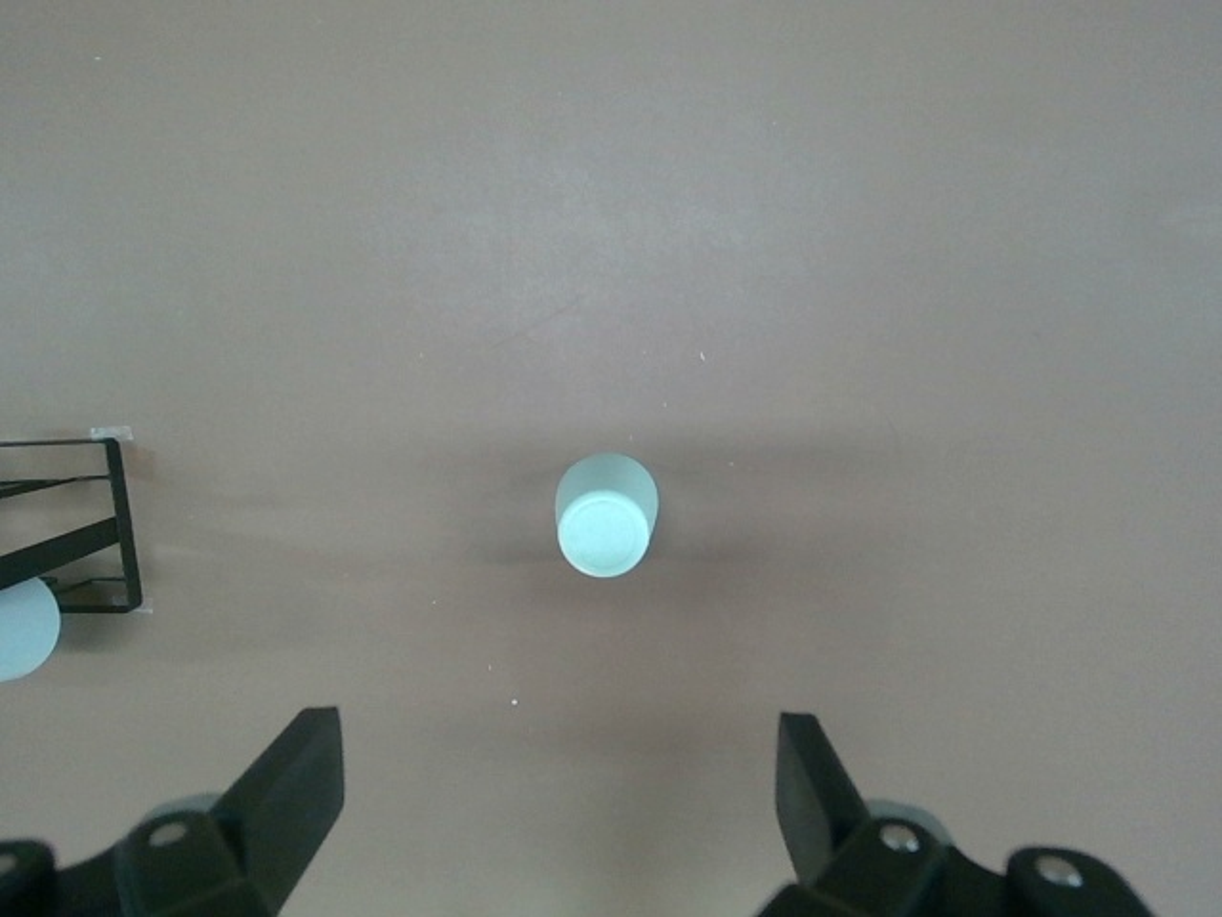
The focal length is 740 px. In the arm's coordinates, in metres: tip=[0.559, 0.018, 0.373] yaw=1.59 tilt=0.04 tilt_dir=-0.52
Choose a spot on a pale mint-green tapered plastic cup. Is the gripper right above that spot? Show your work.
Pale mint-green tapered plastic cup: at (608, 491)
Where the gripper would land: (604, 481)
Offset right in the picture: about 0.003 m
Offset up in the picture: about -0.004 m
Picture right, in the arm's axes = (cos(yaw), sin(yaw)) = (cos(1.59), sin(1.59)) = (-0.019, 1.000)
Picture up, in the arm's axes = (-sin(yaw), cos(yaw)) = (-1.000, -0.019)
Move = offset right * picture right + offset up * picture up = 0.003 * (-0.019, 1.000) + (-0.004) * (-1.000, -0.019) = (0.004, 0.003) m
Target = tip + move = (0.559, 0.018) + (0.004, 0.003) = (0.563, 0.021) m
Distance to move = sqrt(0.004^2 + 0.003^2) = 0.005 m
Lined up (within 0.02 m)? 0.005 < 0.02, so yes
